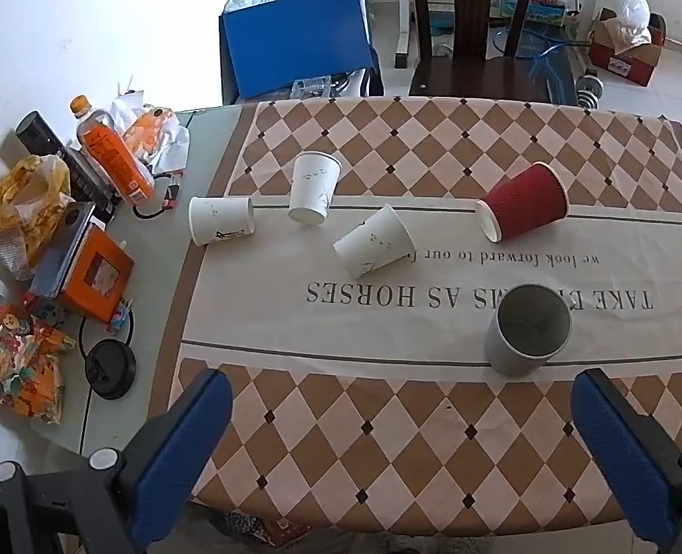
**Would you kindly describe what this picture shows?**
A gripper with blue pads is held above a table with a diamond-patterned covering, where several cups are scattered and assorted items sit along the left side.

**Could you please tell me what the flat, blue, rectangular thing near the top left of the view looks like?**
It looks like a plain blue panel or board.

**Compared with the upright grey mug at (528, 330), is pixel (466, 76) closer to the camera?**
Nope

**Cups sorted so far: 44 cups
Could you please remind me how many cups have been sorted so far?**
44 cups

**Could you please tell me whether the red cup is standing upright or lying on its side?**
The red cup is lying on its side.

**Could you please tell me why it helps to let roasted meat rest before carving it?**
Resting helps the meat hold on to its juices, so it stays moister when it is carved.

